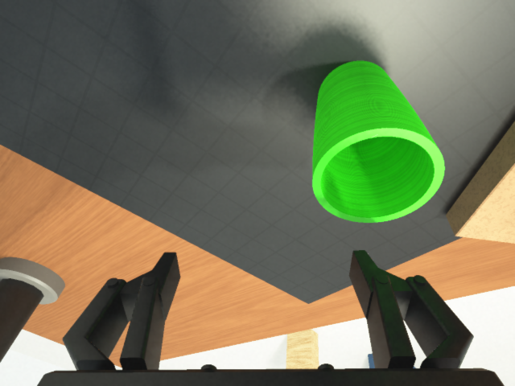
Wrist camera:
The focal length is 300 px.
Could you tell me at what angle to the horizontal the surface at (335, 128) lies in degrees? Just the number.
88

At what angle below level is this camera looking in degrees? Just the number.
46

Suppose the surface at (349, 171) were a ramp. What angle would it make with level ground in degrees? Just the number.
87

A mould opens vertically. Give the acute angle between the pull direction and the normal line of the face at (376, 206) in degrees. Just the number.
89

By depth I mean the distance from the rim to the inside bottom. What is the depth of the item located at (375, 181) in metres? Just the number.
0.08

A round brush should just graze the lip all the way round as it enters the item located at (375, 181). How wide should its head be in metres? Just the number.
0.05

